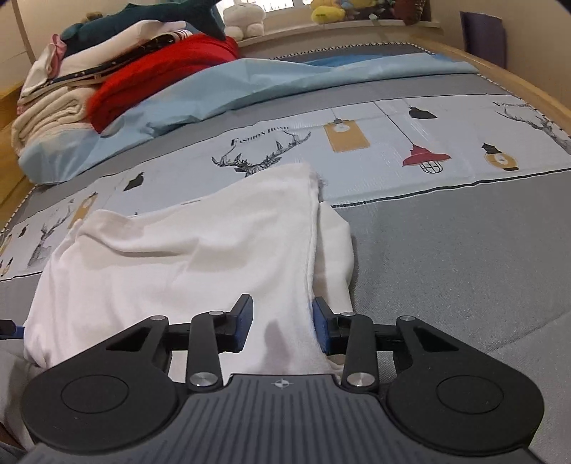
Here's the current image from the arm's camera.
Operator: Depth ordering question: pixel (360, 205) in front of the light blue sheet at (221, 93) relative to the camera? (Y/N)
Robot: Y.
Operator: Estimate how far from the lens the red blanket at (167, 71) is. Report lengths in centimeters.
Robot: 65.4
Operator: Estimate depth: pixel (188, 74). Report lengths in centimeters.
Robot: 67.2
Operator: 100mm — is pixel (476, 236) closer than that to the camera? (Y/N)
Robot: N.
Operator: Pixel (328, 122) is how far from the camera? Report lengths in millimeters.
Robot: 468
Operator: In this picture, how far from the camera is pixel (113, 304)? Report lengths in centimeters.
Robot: 22.5
